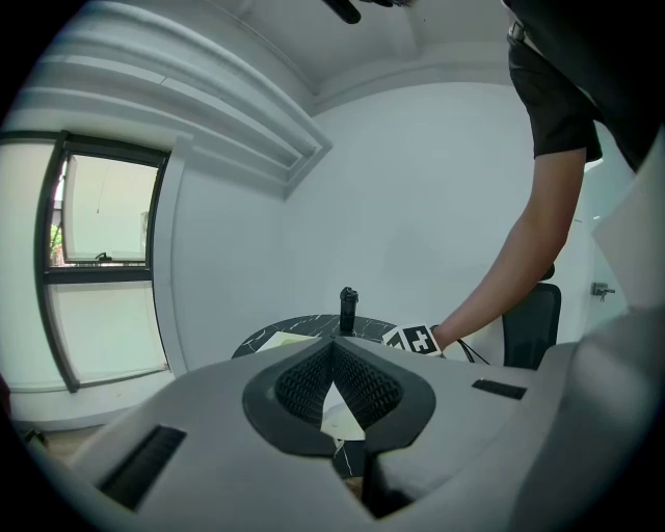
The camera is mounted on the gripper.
**Does pixel 214,300 or the black cylinder at 348,310 sit farther from the camera?**
pixel 214,300

**In this picture, how far from the camera is pixel 310,308? A rough figure will do. Spell it out.**
four feet

**please estimate depth for pixel 269,246
A rough figure will do. Spell it out.**
five feet

**Compare pixel 276,202 with pixel 243,303: which one is closer to the camera?**
pixel 243,303

**Would you say pixel 313,245 sits under 5.9 feet away from the camera?**
yes

**What's the range from the camera to pixel 322,137? A rough figure will do. Spell it out.**
four feet

**What is the distance between pixel 322,137 and the black cylinder at 348,310, measured point to point? A rough figure will do. Spell it out.**
four feet

**I need the actual distance from pixel 269,246 to pixel 243,303, not the on-screen one. A rough figure will do. Spell it out.**
two feet

